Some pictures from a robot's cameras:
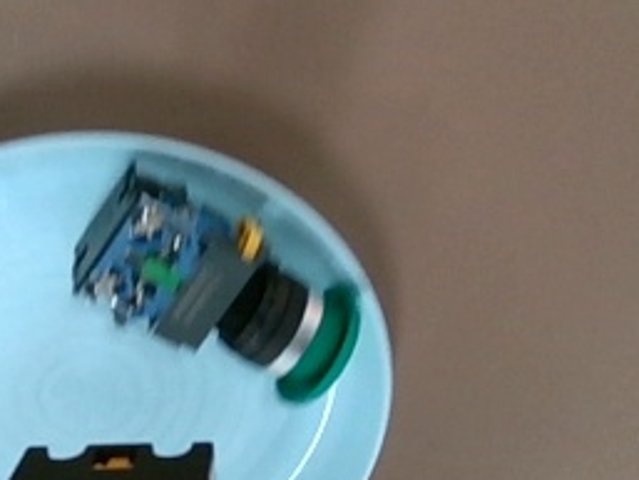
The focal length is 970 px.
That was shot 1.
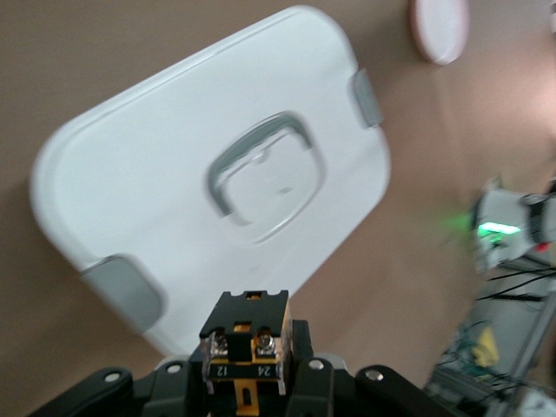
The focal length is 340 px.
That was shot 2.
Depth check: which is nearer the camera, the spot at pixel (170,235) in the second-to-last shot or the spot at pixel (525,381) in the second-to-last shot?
spot at pixel (170,235) in the second-to-last shot
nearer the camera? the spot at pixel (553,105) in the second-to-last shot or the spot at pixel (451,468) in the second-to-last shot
spot at pixel (553,105) in the second-to-last shot
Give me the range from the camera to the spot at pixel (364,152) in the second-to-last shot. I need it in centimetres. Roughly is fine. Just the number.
29
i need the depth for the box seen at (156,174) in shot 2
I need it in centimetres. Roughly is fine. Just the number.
26
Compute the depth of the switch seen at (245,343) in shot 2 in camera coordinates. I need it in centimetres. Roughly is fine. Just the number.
11
